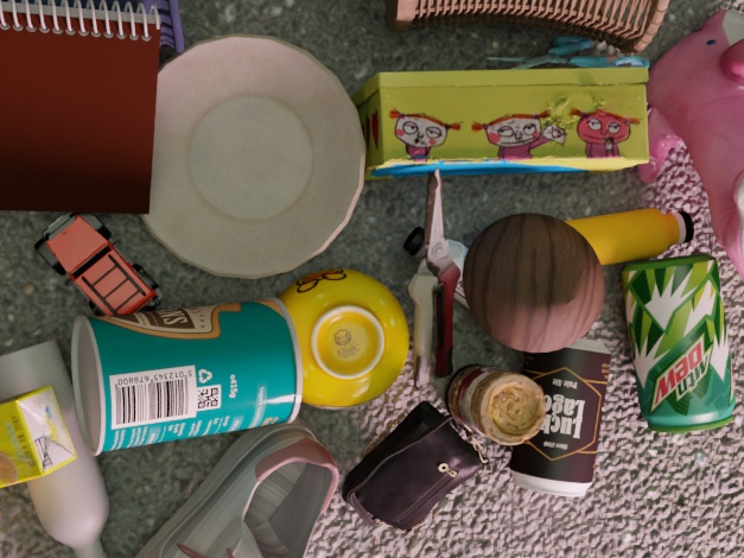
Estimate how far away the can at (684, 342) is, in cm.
93.9
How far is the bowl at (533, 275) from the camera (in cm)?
87.8
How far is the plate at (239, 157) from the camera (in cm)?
85.5
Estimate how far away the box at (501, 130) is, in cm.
87.9
